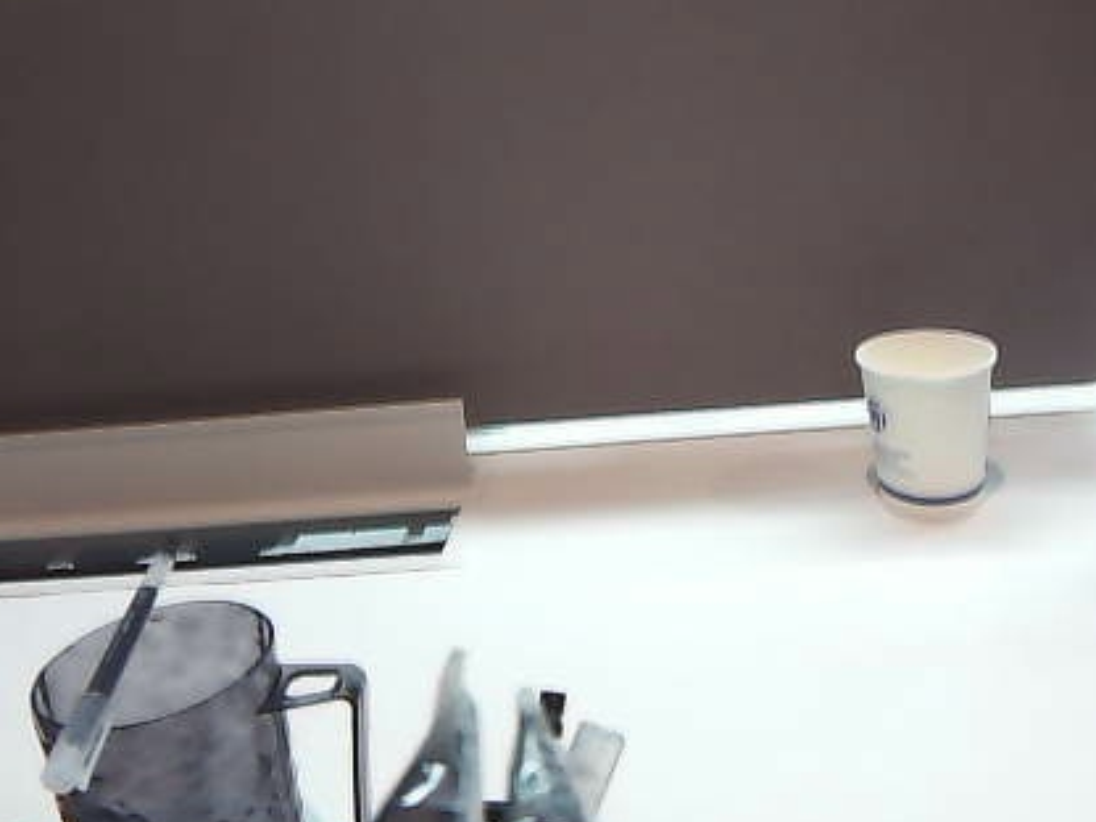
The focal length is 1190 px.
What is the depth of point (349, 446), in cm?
74.9
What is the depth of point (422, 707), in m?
0.524
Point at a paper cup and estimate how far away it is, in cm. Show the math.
Location: (923, 372)
Endpoints: (927, 330), (927, 501)
Apparent size = 501 − 330 = 171 px
Real size ≈ 9.5 cm
Depth = focal length × real size / apparent size = 1190 × 9.5 / 171 = 66.1 cm
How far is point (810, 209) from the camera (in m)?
0.727
